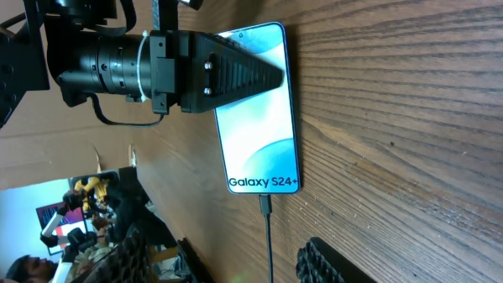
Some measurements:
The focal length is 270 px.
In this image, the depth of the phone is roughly 10 inches.
